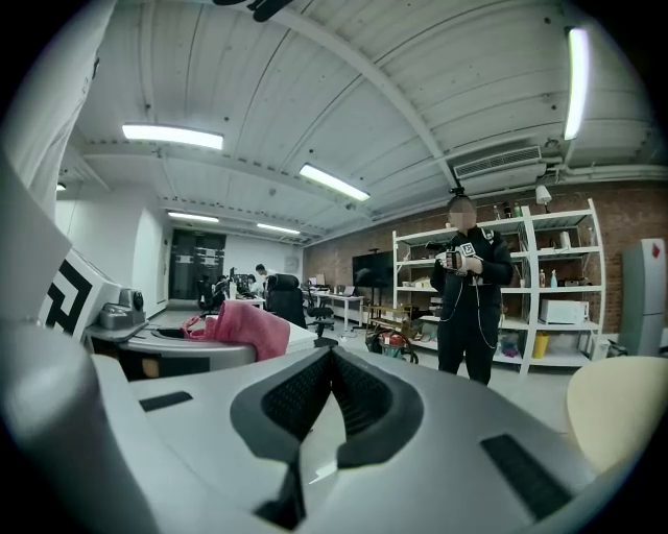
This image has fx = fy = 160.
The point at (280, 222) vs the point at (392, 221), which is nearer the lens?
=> Going with the point at (392, 221).
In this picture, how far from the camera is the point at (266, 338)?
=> Estimated at 0.4 feet.
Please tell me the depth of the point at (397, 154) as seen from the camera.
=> About 6.2 feet from the camera.
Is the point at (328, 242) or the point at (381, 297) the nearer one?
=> It looks like the point at (381, 297) is nearer.
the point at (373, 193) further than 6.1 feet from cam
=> yes
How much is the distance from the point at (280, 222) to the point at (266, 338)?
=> Looks like 15.5 feet.
